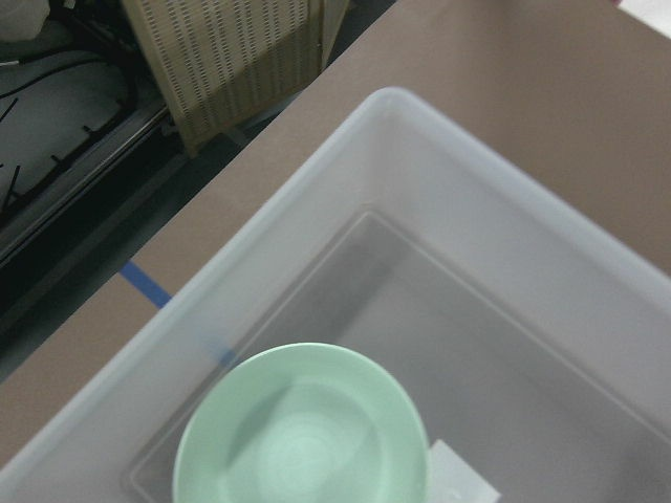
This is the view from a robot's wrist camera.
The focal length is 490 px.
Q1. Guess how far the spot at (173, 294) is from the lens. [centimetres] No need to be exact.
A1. 29

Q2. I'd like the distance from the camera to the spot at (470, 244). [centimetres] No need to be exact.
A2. 30

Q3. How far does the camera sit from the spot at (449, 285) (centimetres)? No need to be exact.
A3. 29

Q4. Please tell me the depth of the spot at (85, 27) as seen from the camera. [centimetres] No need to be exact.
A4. 90

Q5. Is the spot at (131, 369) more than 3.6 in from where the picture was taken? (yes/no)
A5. yes

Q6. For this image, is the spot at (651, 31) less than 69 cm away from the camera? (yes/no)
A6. yes

